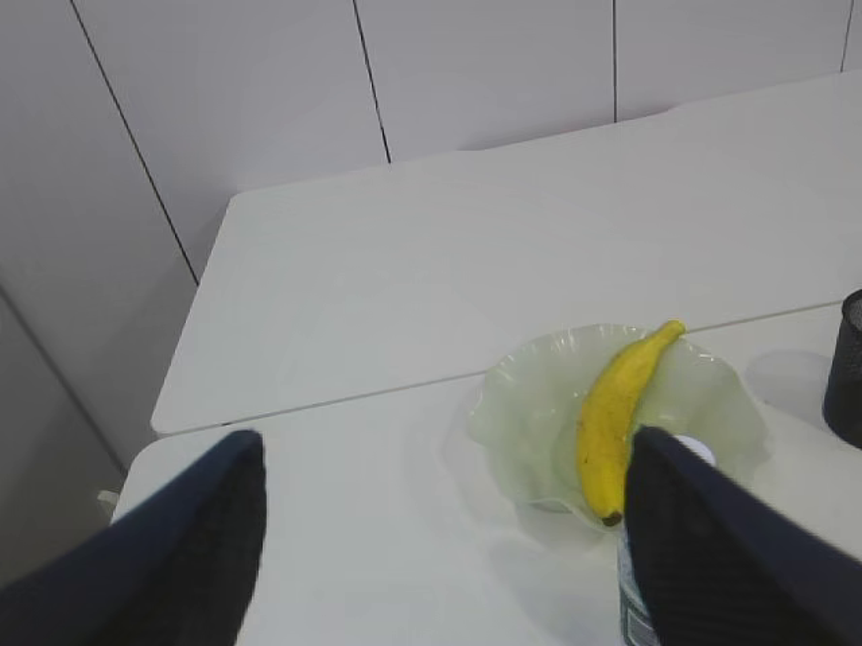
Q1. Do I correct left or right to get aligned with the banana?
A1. right

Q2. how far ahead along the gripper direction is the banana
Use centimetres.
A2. 37.7

